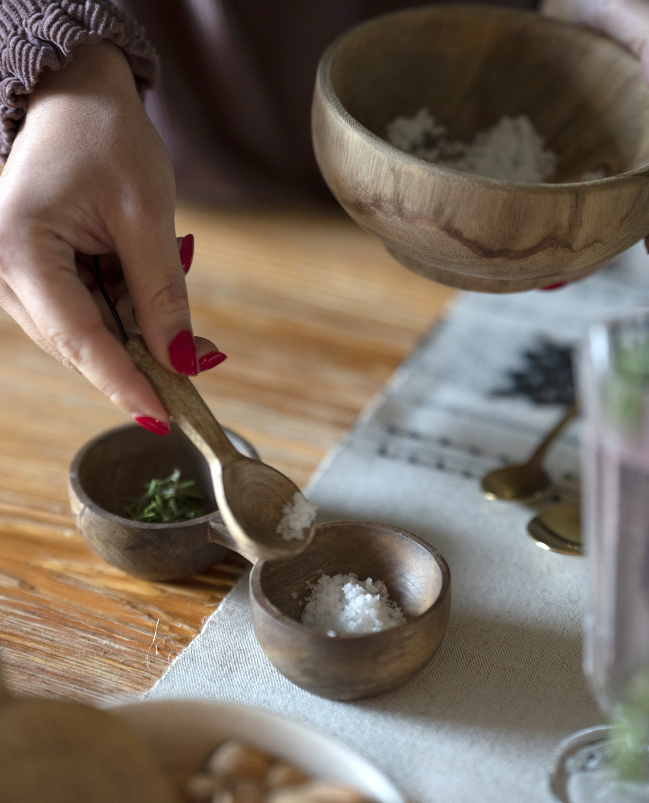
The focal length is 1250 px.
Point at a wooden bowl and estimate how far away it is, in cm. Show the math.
Pixel: (353, 651)
Edge pixels: (258, 640), (449, 581)
Apparent span = sqrt((449 - 258)**2 + (640 - 581)**2) = 200 px
Actual span ~ 7.6 cm
Depth = focal length * actual span / apparent span = 1250 * 7.6 / 200 = 47.5 cm
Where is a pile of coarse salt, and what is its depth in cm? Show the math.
Pixel: (481, 152)
Edge pixels: (385, 129), (588, 179)
Apparent span = sqrt((588 - 385)**2 + (179 - 129)**2) = 209 px
Actual span ~ 10.2 cm
Depth = focal length * actual span / apparent span = 1250 * 10.2 / 209 = 61.0 cm
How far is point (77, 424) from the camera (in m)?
0.66
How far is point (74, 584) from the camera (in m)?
0.55
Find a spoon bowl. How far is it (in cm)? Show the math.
Pixel: (261, 509)
Edge pixels: (235, 460), (281, 557)
Apparent span = sqrt((281 - 235)**2 + (557 - 460)**2) = 107 px
Actual span ~ 4.2 cm
Depth = focal length * actual span / apparent span = 1250 * 4.2 / 107 = 49.1 cm
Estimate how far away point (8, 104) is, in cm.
51.5
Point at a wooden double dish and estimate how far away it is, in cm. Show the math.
Pixel: (269, 579)
Edge pixels: (72, 470), (432, 650)
Apparent span = sqrt((432 - 72)**2 + (650 - 470)**2) = 402 px
Actual span ~ 16.6 cm
Depth = focal length * actual span / apparent span = 1250 * 16.6 / 402 = 51.6 cm
